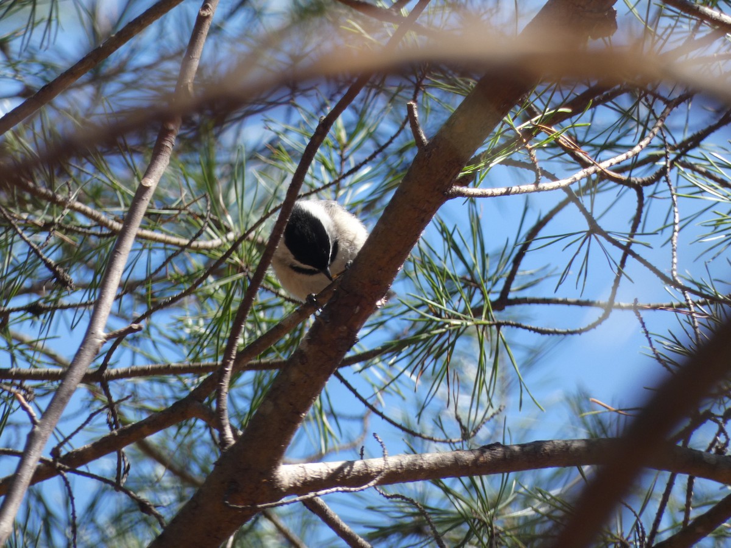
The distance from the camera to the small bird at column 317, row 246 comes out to 40.8cm.
